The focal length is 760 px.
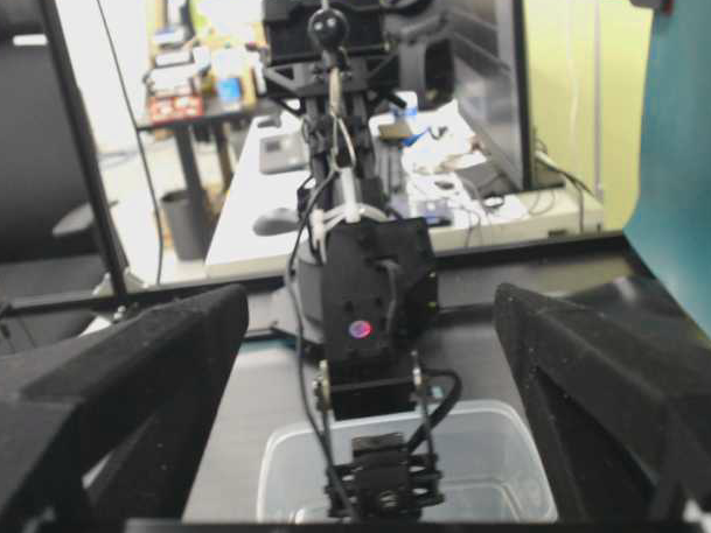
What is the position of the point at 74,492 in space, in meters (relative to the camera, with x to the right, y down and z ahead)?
(-0.031, 0.025, 0.083)

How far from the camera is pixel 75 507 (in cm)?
8.4

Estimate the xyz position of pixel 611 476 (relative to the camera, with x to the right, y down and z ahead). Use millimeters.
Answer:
(40, 33, 118)

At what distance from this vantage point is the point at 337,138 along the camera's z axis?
0.59 meters

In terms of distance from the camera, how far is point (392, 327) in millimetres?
501

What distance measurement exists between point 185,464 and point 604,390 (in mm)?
66

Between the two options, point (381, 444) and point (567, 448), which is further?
point (381, 444)

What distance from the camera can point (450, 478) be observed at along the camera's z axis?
0.60 metres

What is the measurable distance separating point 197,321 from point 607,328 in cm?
6.4

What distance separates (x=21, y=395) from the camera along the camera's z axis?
0.272 ft

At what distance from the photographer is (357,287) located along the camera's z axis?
20.77 inches

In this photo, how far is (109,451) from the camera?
92 millimetres

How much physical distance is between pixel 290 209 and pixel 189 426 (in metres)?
1.21

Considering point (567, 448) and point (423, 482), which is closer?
point (567, 448)

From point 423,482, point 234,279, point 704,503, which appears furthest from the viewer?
point 234,279

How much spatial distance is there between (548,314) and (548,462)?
0.03m

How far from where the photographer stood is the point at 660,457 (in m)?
0.09

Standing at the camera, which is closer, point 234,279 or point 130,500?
point 130,500

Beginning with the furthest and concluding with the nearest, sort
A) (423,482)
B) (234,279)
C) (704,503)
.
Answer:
(234,279)
(423,482)
(704,503)

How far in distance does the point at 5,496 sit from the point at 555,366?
3.20 inches

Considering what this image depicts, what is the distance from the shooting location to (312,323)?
805 mm

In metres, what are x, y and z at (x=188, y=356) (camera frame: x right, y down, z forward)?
(-0.026, 0.014, 0.118)
